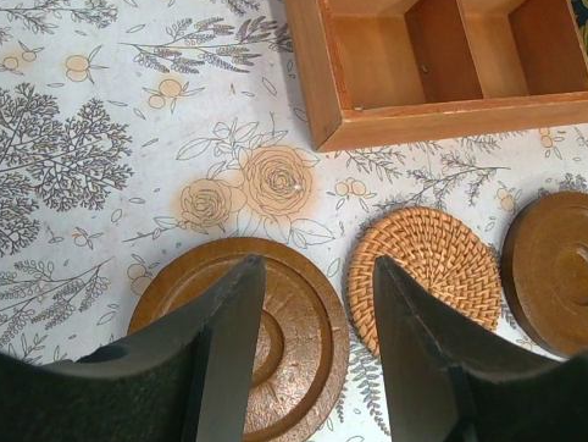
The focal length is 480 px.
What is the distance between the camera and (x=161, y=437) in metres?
0.063

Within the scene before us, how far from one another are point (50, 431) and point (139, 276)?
203 mm

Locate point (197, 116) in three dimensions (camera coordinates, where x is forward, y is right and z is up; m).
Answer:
(0.262, -0.053, 0.057)

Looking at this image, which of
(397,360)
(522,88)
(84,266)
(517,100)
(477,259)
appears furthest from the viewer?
(522,88)

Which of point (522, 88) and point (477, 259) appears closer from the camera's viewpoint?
point (477, 259)

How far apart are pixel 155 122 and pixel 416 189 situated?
0.155 m

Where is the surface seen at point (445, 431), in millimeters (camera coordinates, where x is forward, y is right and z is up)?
(64, 21, -29)

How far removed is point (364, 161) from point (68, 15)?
0.179 m

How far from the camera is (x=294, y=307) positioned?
0.809 feet

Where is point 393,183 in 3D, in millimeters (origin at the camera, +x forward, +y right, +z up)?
(283, 60, 23)

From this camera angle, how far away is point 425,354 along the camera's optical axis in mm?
77

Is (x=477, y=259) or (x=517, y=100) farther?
(x=477, y=259)

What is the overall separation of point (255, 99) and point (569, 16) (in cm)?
20.4

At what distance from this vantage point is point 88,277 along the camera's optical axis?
0.235m

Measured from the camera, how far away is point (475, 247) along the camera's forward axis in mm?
281

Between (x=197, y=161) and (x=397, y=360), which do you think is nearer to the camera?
(x=397, y=360)

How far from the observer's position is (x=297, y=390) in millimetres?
240

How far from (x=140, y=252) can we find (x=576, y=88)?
0.906ft

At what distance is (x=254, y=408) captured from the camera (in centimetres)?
23.3

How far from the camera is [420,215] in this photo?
276 millimetres

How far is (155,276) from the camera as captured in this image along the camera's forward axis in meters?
0.242

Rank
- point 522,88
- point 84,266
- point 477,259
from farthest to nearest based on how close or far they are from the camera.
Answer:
point 522,88 > point 477,259 > point 84,266

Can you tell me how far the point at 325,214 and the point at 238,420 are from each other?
16.6cm
